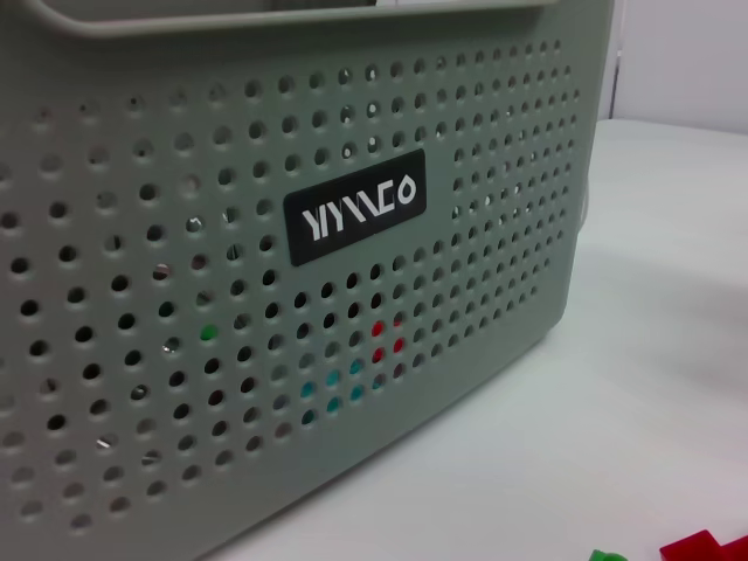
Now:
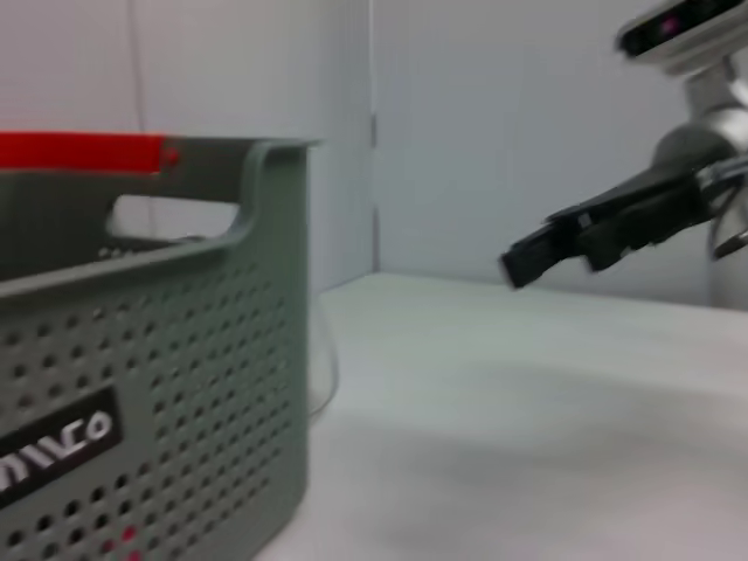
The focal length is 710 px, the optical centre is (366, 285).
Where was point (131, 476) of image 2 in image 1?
[427, 251]
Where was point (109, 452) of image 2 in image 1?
[412, 221]
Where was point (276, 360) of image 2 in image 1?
[562, 160]
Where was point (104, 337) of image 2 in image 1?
[421, 92]
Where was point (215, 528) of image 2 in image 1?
[488, 326]
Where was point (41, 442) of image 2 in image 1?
[359, 196]
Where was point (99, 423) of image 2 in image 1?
[407, 188]
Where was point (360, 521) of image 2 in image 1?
[622, 349]
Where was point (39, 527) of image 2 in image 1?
[348, 284]
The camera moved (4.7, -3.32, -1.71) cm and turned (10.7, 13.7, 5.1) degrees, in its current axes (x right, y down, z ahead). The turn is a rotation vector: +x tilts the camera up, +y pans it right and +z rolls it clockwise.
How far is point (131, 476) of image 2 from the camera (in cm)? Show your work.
Same point in image 1: (427, 251)
Lens distortion: small
Without the rotation = (427, 251) rotated by (-10.7, -13.7, -5.1) degrees = (258, 387)
Parallax in x = 258 - 131 = 127 px
Pixels from centre = 258 - 366 = -108 px
Depth = (focal length * move right - pixels from centre * move ahead) / parallax = (710 * 4.7 - (-108) * (-1.71)) / 127 = (3337 - 184.68) / 127 = 3152.32 / 127 = 24.8 cm
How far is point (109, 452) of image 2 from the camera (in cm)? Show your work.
Same point in image 1: (412, 221)
Lens distortion: small
Without the rotation = (412, 221) rotated by (-10.7, -13.7, -5.1) degrees = (241, 358)
Parallax in x = 241 - 109 = 132 px
Pixels from centre = 241 - 366 = -125 px
Depth = (focal length * move right - pixels from centre * move ahead) / parallax = (710 * 4.7 - (-125) * (-1.71)) / 132 = (3337 - 213.75) / 132 = 3123.25 / 132 = 23.7 cm
